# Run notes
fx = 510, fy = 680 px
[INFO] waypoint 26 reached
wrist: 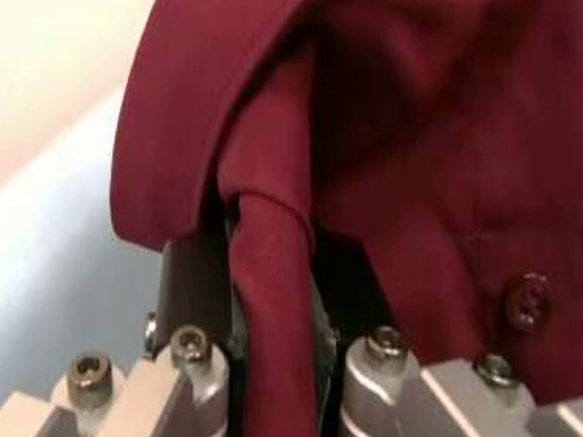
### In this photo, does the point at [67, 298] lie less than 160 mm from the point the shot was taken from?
Nope.

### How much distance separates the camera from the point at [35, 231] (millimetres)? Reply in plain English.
Relative to the camera, the point at [35, 231] sits at a depth of 356 mm.

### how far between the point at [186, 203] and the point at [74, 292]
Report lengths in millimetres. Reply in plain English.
A straight line from the point at [186, 203] to the point at [74, 292] would be 284 mm long.

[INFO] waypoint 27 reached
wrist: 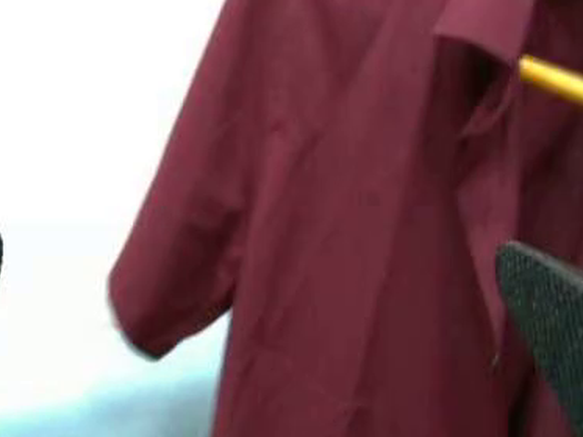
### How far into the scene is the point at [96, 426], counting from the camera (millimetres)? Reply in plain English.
Relative to the camera, the point at [96, 426] sits at a depth of 566 mm.

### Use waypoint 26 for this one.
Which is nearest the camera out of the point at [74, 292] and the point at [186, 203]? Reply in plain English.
From the camera's viewpoint, the closer of the point at [74, 292] and the point at [186, 203] is the point at [186, 203].

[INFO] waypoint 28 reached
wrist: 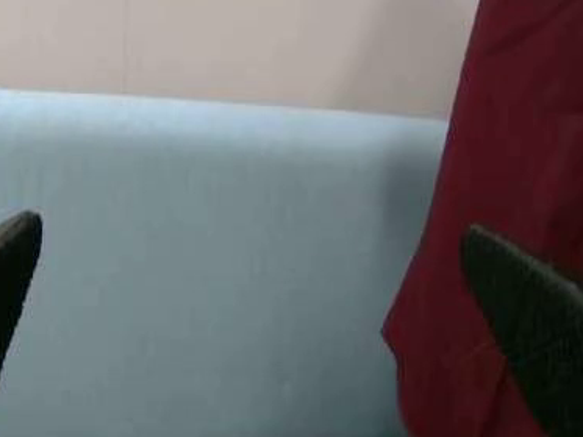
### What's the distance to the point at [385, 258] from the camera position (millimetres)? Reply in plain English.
The point at [385, 258] sits 407 mm from the camera.

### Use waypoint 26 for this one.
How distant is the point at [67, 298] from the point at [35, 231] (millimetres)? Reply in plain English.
The point at [35, 231] and the point at [67, 298] are 46 mm apart.

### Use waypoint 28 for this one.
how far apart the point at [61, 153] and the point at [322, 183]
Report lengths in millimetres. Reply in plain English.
Going straight from the point at [61, 153] to the point at [322, 183] covers 187 mm.

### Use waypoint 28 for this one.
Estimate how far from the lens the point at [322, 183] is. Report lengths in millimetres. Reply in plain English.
Relative to the camera, the point at [322, 183] sits at a depth of 384 mm.

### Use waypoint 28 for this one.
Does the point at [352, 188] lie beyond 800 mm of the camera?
Nope.

